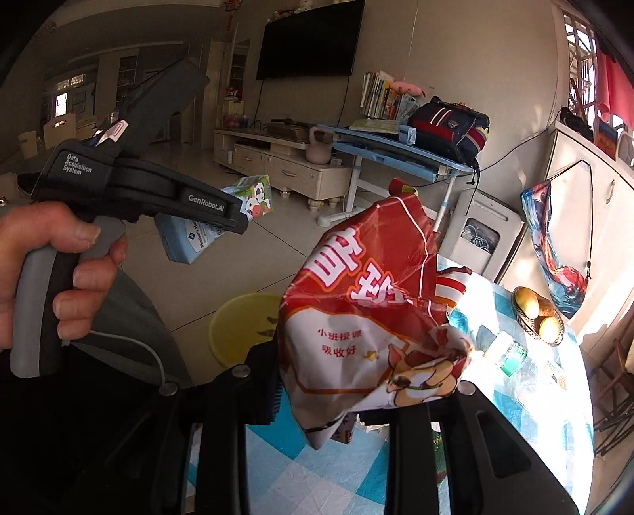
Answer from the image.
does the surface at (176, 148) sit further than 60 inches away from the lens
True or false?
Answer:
true
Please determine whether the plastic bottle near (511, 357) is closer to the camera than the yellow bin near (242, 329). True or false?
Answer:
true
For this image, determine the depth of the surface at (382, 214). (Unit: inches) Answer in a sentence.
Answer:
The picture puts the surface at (382, 214) at a depth of 4.0 inches.
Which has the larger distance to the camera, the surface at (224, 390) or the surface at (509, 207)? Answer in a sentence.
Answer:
Between the surface at (224, 390) and the surface at (509, 207), the one lying at greater depth is the surface at (509, 207).
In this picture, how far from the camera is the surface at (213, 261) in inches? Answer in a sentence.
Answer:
The picture puts the surface at (213, 261) at a depth of 39.8 inches.
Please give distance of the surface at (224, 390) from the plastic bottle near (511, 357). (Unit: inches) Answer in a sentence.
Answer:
Measured in 3D, the distance from the surface at (224, 390) to the plastic bottle near (511, 357) is 11.5 inches.
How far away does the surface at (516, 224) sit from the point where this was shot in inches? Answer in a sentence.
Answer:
The camera is separated from the surface at (516, 224) by 33.1 inches.
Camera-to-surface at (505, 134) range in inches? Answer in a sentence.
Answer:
The surface at (505, 134) has a depth from the camera of 34.0 inches.
